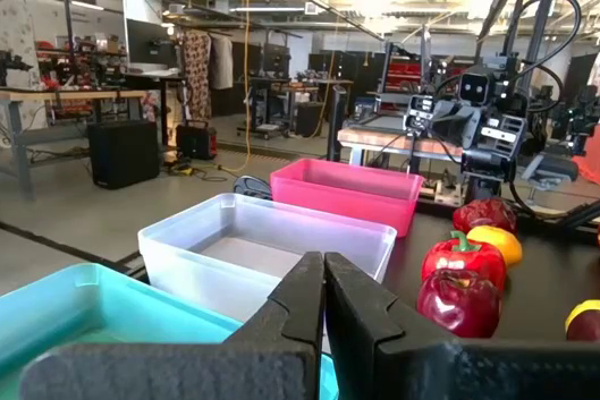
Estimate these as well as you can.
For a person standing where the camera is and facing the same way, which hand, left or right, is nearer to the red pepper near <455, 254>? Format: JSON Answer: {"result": "right"}
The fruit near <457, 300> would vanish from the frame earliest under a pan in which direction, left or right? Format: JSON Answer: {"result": "left"}
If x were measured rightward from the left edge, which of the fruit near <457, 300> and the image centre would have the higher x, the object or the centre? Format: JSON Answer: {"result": "the object"}
